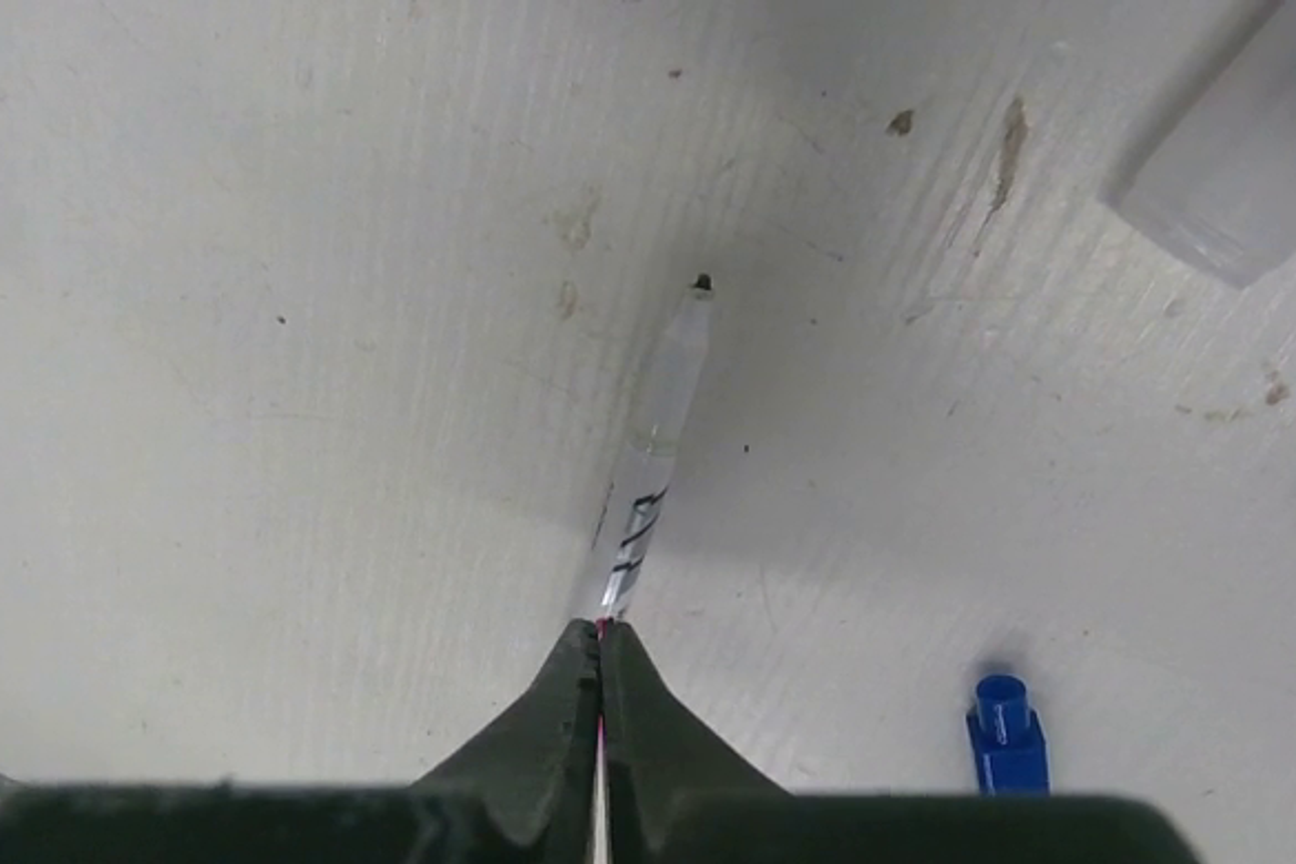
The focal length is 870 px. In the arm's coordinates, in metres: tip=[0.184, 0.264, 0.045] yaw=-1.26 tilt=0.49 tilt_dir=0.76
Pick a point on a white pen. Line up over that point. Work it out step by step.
White pen: pixel (643, 466)
Where the gripper would land: (633, 571)
Offset right in the image ≈ 0.001 m
Offset up in the image ≈ 0.024 m
Image right, in the arm's axes = (cos(yaw), sin(yaw)) = (cos(-1.26), sin(-1.26)) = (0.306, -0.952)
Image up, in the arm's axes = (-sin(yaw), cos(yaw)) = (0.952, 0.306)
Move = offset right × image right + offset up × image up = 0.001 × (0.306, -0.952) + 0.024 × (0.952, 0.306) = (0.023, 0.006) m
Target = tip + move = (0.184, 0.264) + (0.023, 0.006) = (0.207, 0.270) m
Length of the move = √(0.023² + 0.006²) = 0.024 m
Lined up to begin with (within 0.02 m)? 0.024 ≥ 0.02, so no
